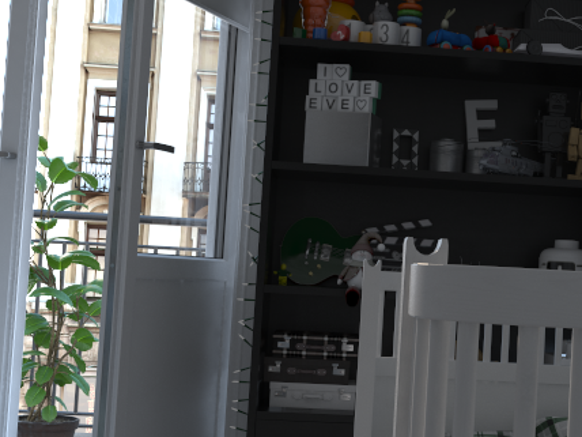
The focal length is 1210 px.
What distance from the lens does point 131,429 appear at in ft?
9.76

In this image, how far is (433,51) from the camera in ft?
9.72

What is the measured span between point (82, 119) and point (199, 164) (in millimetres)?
23208

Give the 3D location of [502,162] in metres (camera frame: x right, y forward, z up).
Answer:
(0.53, 3.01, 0.14)

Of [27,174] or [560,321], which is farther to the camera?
[27,174]

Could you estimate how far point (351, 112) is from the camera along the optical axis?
3.00 meters

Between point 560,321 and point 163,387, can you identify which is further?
point 163,387

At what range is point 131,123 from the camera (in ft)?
9.67

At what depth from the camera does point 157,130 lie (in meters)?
3.05

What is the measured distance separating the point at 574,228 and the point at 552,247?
3.2 inches

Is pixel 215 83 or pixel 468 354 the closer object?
pixel 468 354

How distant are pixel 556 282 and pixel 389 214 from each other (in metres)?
2.62

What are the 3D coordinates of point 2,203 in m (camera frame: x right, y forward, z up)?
(-0.80, 3.51, 0.04)

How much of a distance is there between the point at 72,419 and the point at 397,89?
6.54ft

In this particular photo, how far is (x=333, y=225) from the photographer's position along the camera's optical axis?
3.28 metres

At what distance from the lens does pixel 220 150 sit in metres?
3.39

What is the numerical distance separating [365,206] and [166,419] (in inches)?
30.1

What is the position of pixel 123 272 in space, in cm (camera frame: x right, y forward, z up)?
(-39, 292, -13)

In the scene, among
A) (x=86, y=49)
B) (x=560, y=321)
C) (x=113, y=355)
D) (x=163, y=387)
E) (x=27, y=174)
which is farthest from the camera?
(x=86, y=49)

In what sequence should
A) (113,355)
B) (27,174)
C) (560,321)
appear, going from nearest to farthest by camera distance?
(560,321) → (113,355) → (27,174)

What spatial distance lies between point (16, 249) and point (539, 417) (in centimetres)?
191

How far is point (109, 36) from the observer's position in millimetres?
26151

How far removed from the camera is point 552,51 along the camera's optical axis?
2989 millimetres
